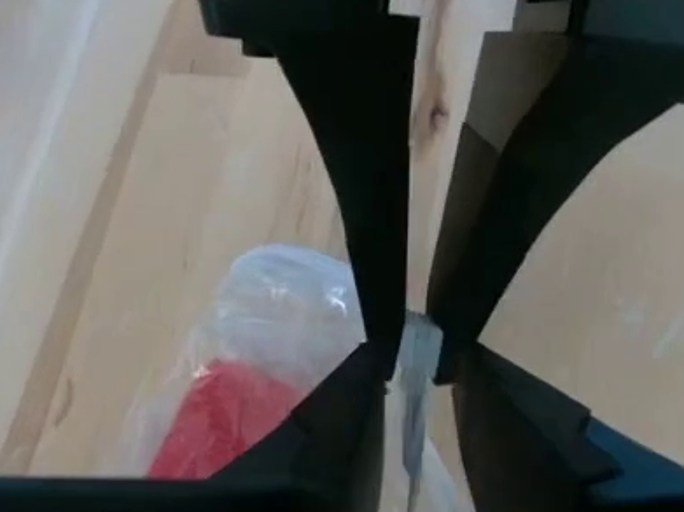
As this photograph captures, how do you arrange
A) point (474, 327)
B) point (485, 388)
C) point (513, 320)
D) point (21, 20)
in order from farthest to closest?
point (21, 20), point (513, 320), point (474, 327), point (485, 388)

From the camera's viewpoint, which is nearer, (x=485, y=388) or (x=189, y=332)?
(x=485, y=388)

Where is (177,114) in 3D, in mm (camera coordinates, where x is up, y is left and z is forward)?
(61, 71, 246)

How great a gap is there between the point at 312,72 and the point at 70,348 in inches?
7.42

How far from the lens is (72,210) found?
243 millimetres

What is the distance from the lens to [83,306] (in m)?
0.228

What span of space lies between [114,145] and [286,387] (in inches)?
5.23

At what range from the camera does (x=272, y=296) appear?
8.20 inches

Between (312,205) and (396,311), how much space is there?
11.9cm

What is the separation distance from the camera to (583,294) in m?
0.190

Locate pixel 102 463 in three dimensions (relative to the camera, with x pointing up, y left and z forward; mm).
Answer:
(-77, 89, 208)

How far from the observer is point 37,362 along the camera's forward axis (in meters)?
0.226

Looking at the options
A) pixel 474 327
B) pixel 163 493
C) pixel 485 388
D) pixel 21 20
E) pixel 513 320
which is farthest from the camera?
pixel 21 20

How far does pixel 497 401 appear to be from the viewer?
0.076 metres

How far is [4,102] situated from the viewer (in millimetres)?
268

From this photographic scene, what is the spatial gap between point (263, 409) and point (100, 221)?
0.357ft

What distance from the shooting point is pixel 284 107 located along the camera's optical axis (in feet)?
0.773

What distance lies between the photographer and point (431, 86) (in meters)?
0.225

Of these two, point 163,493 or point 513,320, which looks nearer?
point 163,493

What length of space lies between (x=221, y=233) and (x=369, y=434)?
164 mm

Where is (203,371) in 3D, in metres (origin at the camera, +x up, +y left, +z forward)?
(-0.043, 0.051, 0.209)
